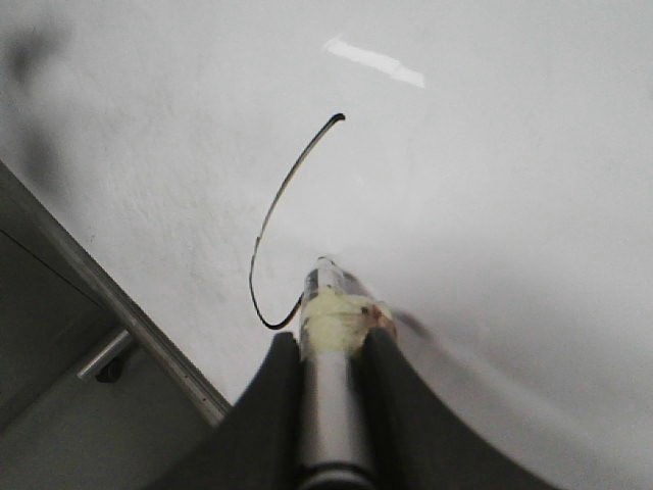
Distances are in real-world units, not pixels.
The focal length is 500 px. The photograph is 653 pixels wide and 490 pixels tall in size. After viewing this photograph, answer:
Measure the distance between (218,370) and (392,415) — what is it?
0.210 metres

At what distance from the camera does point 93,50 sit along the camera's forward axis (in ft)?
1.042

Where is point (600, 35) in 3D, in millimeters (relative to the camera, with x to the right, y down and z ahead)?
(68, -50, 127)

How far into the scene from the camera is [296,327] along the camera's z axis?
0.733 feet

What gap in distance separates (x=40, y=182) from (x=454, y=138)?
0.367 m

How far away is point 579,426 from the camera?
5.76 inches

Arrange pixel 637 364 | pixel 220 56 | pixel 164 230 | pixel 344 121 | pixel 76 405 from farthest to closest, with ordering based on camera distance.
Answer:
pixel 76 405 > pixel 164 230 > pixel 220 56 > pixel 344 121 > pixel 637 364

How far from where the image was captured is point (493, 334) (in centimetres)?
16.0

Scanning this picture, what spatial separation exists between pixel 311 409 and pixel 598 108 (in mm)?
105

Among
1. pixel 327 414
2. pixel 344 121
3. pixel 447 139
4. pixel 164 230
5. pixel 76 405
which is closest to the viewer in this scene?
pixel 327 414

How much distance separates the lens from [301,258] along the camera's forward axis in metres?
0.215

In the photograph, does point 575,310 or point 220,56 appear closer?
point 575,310

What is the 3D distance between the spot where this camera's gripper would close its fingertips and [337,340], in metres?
0.007

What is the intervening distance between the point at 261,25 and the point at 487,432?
0.178m

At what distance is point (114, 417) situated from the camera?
1.342 metres

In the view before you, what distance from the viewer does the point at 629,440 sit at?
13.8 cm

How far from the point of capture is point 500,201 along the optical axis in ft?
0.497

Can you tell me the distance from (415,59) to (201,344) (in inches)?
7.62

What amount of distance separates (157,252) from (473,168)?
207mm

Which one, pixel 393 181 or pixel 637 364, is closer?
pixel 637 364

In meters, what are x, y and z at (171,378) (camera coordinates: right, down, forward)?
(-0.093, 0.085, 0.295)

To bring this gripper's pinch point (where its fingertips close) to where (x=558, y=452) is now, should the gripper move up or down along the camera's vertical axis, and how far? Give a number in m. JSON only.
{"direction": "down", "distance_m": 0.034}

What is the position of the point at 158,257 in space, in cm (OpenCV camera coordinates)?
(-10.2, 1.4, 29.7)

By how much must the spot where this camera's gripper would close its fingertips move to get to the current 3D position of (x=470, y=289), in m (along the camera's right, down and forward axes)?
(0.045, -0.014, 0.046)

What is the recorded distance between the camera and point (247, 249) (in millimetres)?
240

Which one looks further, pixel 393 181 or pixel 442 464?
pixel 393 181

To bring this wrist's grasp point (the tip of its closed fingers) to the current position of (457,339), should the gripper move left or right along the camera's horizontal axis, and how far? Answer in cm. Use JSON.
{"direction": "right", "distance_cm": 4.2}
